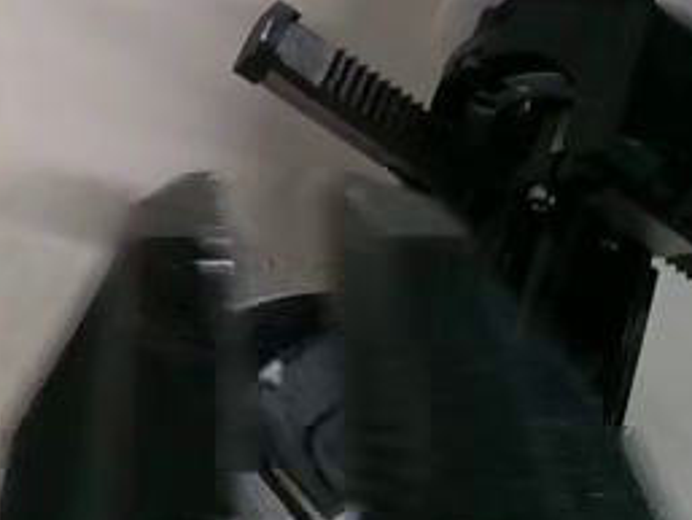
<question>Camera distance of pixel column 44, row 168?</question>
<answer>Roughly 19.0 cm from the viewpoint.</answer>
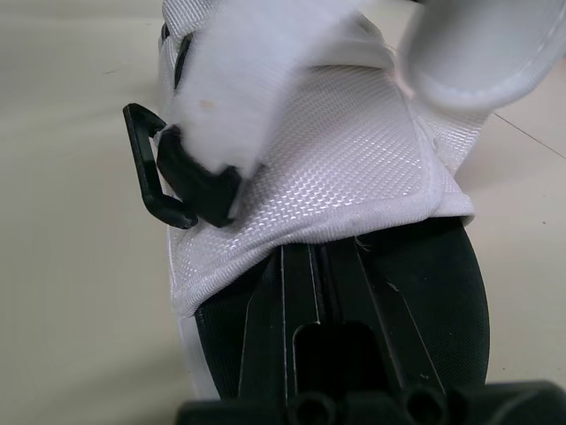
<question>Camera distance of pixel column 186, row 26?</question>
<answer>Roughly 10.1 cm from the viewpoint.</answer>
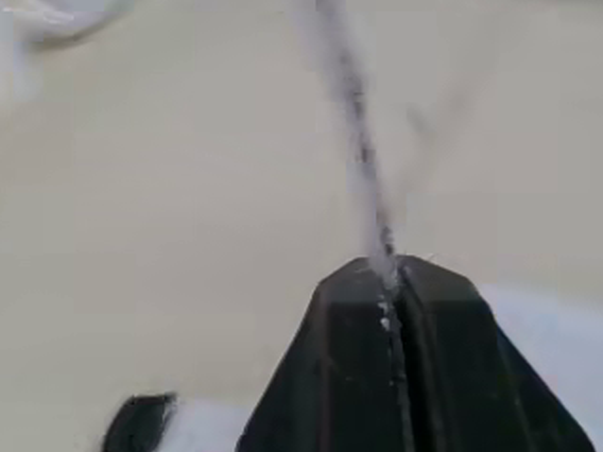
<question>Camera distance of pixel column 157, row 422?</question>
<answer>Roughly 21.6 cm from the viewpoint.</answer>
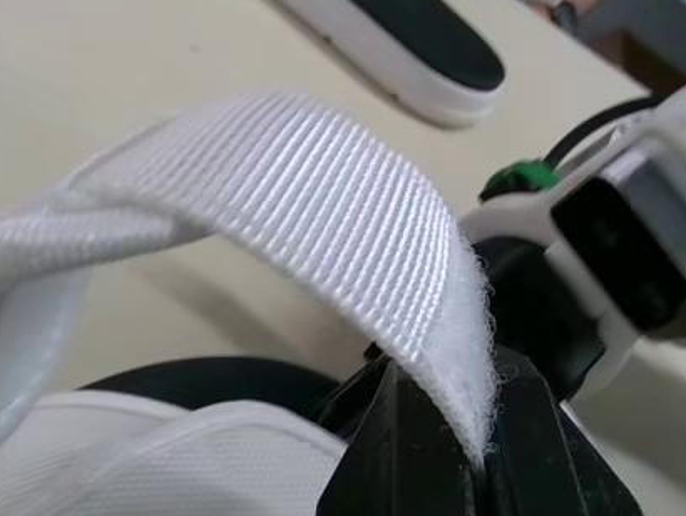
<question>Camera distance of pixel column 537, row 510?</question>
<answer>Roughly 5.8 cm from the viewpoint.</answer>
